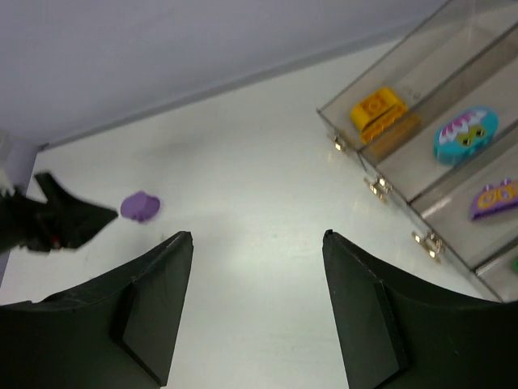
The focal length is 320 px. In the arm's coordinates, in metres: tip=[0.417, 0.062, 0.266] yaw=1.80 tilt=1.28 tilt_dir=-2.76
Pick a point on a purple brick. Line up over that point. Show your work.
Purple brick: at (494, 198)
Where the gripper would land: (360, 288)
Offset right in the picture: about 0.140 m
Offset up in the picture: about 0.072 m
Picture right, in the arm's axes = (cos(yaw), sin(yaw)) = (cos(1.80), sin(1.80)) = (-0.227, 0.974)
Picture up, in the arm's axes = (-sin(yaw), cos(yaw)) = (-0.974, -0.227)
Move = offset right * picture right + offset up * picture up = 0.140 * (-0.227, 0.974) + 0.072 * (-0.974, -0.227) = (-0.102, 0.120) m
Goal = tip + move = (0.417, 0.062) + (-0.102, 0.120) = (0.315, 0.182) m
Length of the move = sqrt((-0.102)^2 + 0.120^2) = 0.157 m
Lined up already (within 0.02 m)? 0.157 >= 0.02, so no
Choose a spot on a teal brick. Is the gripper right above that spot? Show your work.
Teal brick: at (464, 135)
Where the gripper would land: (360, 288)
Offset right in the picture: about 0.131 m
Offset up in the picture: about 0.144 m
Picture right, in the arm's axes = (cos(yaw), sin(yaw)) = (cos(1.80), sin(1.80)) = (-0.227, 0.974)
Picture up, in the arm's axes = (-sin(yaw), cos(yaw)) = (-0.974, -0.227)
Move = offset right * picture right + offset up * picture up = 0.131 * (-0.227, 0.974) + 0.144 * (-0.974, -0.227) = (-0.170, 0.095) m
Goal = tip + move = (0.417, 0.062) + (-0.170, 0.095) = (0.247, 0.157) m
Length of the move = sqrt((-0.170)^2 + 0.095^2) = 0.195 m
Lined up (within 0.02 m)? 0.195 >= 0.02, so no
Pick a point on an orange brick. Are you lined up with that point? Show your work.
Orange brick: at (378, 111)
Where the gripper would land: (360, 288)
Offset right in the picture: about 0.052 m
Offset up in the picture: about 0.208 m
Picture right, in the arm's axes = (cos(yaw), sin(yaw)) = (cos(1.80), sin(1.80)) = (-0.227, 0.974)
Picture up, in the arm's axes = (-sin(yaw), cos(yaw)) = (-0.974, -0.227)
Move = offset right * picture right + offset up * picture up = 0.052 * (-0.227, 0.974) + 0.208 * (-0.974, -0.227) = (-0.214, 0.003) m
Goal = tip + move = (0.417, 0.062) + (-0.214, 0.003) = (0.203, 0.065) m
Length of the move = sqrt((-0.214)^2 + 0.003^2) = 0.214 m
Lined up (within 0.02 m)? 0.214 >= 0.02, so no
